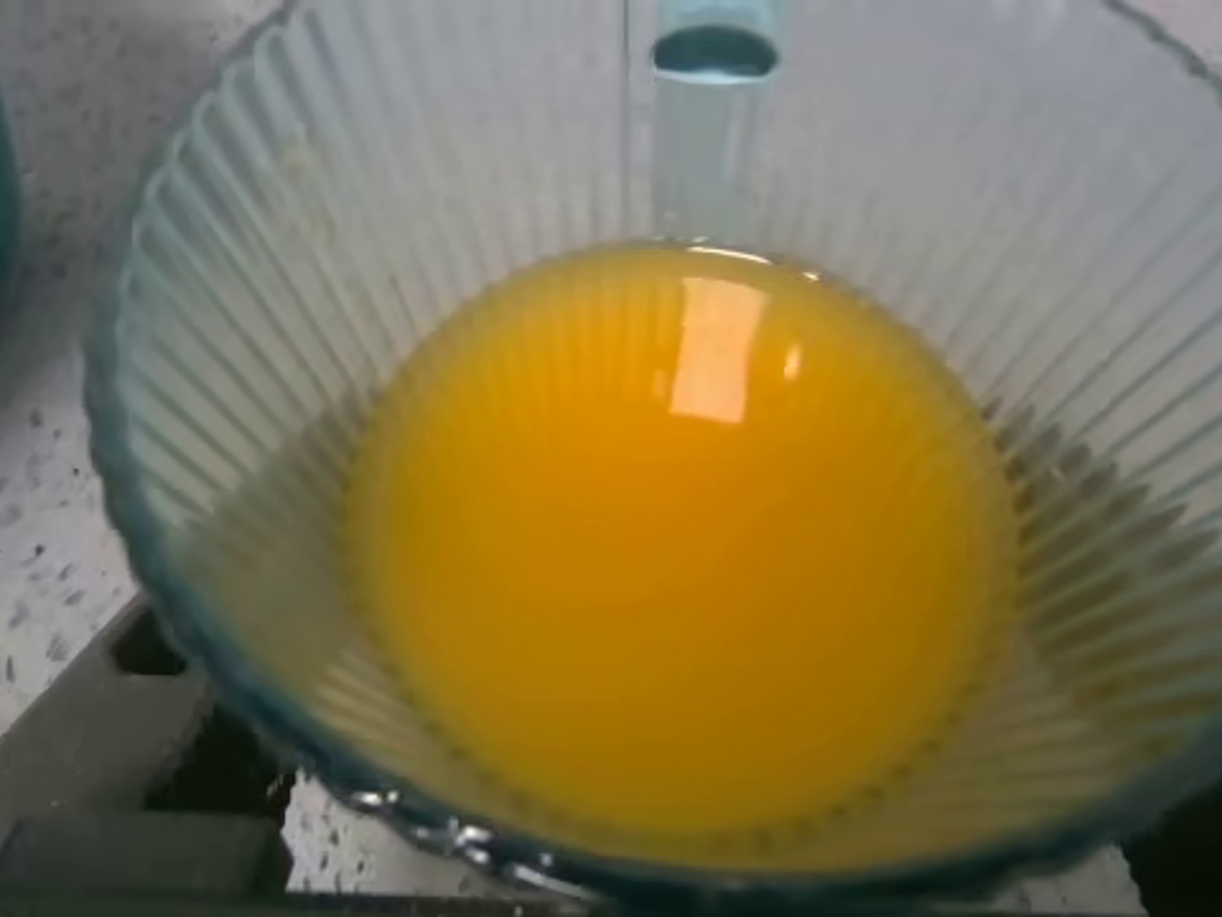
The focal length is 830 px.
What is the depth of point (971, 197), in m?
0.126
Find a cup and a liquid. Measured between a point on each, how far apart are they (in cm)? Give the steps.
Cup: pixel (724, 434), depth ≈ 12.4 cm
Liquid: pixel (686, 536), depth ≈ 11.6 cm
Difference across the image ≈ 1.6 cm
Depth difference = 12.4 − 11.6 = 0.8 cm
Distance = √(difference across the image² + depth difference²) = √(1.6² + 0.8²) = 1.8 cm
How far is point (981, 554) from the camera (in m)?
0.117
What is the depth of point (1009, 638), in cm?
11.2
